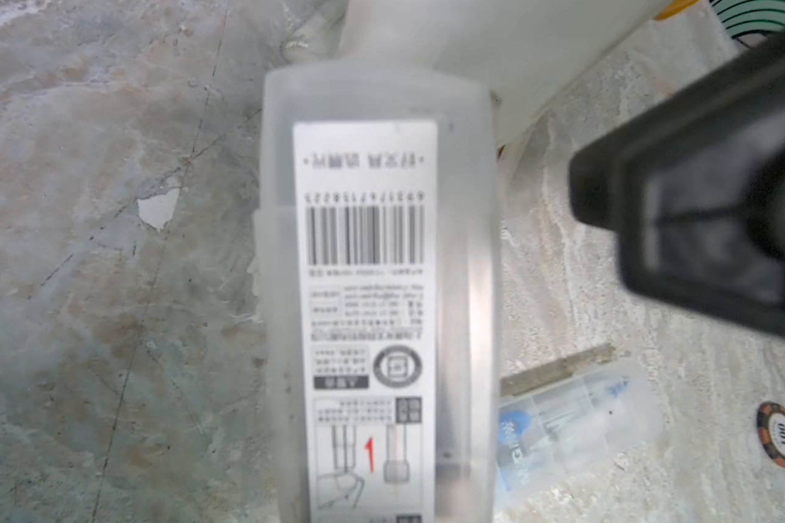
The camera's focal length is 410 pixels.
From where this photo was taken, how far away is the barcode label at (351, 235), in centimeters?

about 7.4 cm

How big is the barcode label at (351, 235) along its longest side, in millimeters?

about 21 mm

